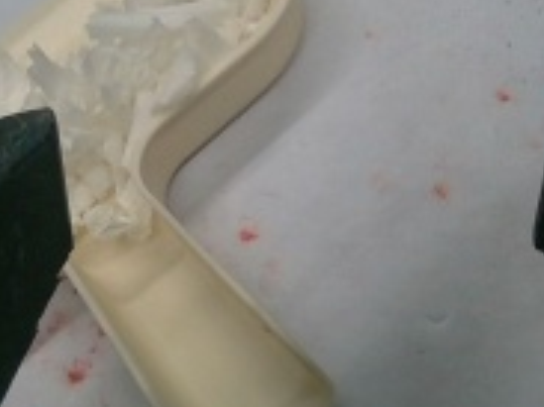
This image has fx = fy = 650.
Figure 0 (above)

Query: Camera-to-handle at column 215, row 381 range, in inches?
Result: 5.5
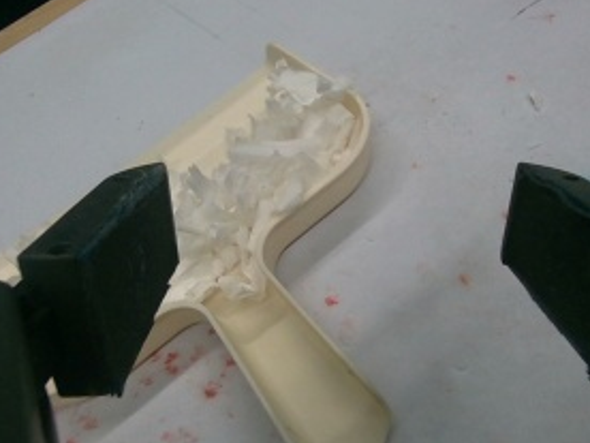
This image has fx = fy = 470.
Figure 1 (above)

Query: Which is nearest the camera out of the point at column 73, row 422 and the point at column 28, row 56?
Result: point at column 73, row 422
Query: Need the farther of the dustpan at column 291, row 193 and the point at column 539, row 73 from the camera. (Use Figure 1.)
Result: point at column 539, row 73
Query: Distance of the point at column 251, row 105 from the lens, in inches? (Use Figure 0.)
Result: 6.9
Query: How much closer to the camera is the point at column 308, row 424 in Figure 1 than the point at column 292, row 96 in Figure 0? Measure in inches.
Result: 1.2
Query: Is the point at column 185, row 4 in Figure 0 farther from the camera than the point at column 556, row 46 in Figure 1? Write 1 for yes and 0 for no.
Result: 0
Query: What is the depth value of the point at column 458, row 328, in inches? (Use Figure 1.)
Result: 5.7
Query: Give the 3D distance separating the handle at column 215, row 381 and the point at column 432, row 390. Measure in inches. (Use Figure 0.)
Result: 1.8
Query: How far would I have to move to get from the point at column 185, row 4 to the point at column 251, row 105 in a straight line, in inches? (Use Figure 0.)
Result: 1.2
